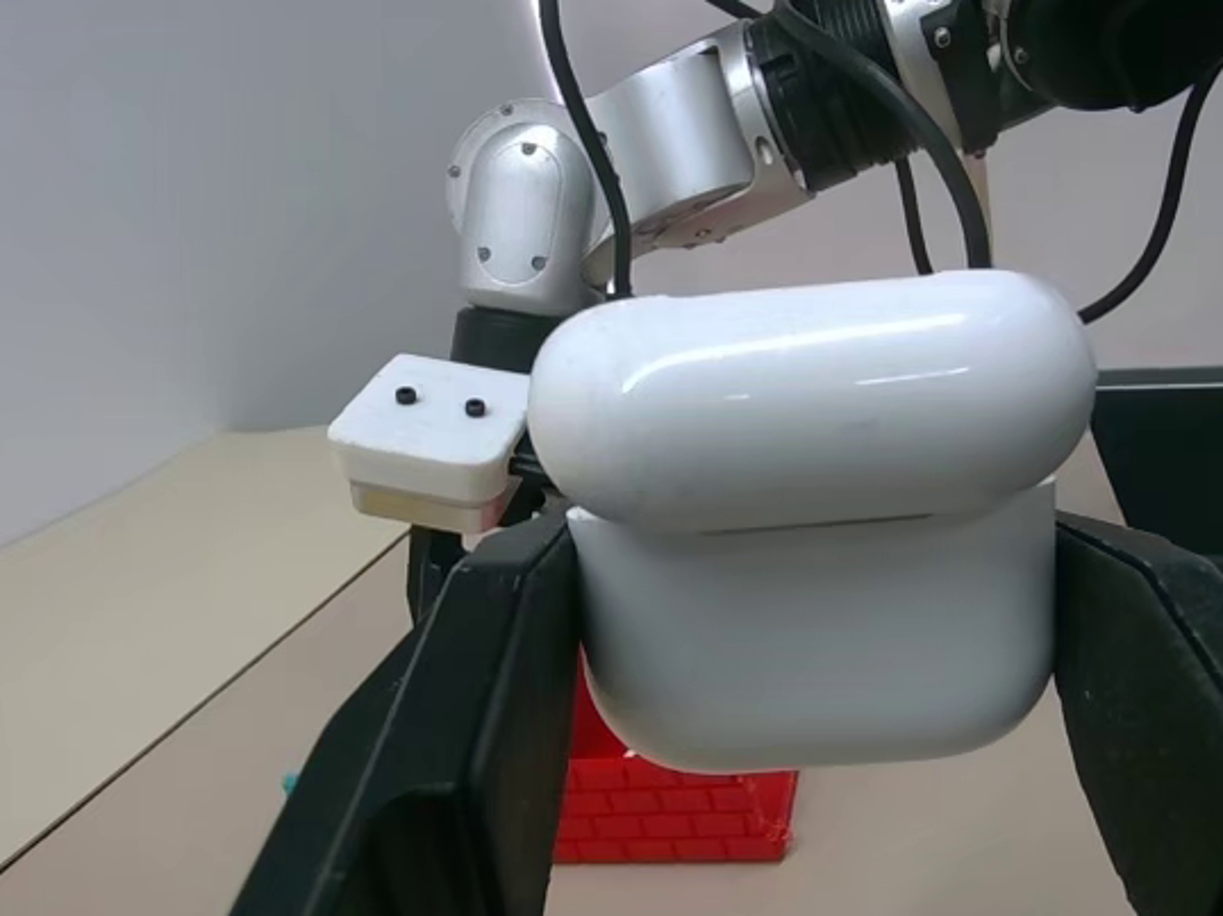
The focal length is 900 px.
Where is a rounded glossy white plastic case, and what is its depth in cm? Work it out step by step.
Position in the image: (814, 546)
Edge pixels: (575, 546), (1053, 505)
Span in pixels = sqrt((1053 - 575)^2 + (546 - 505)^2) = 480 px
Actual span: about 4.8 cm
Depth = focal length * actual span / span in pixels = 900 * 4.8 / 480 = 9.0 cm
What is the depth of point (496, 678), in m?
0.068
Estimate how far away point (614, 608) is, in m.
0.091
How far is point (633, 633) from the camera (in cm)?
9.1
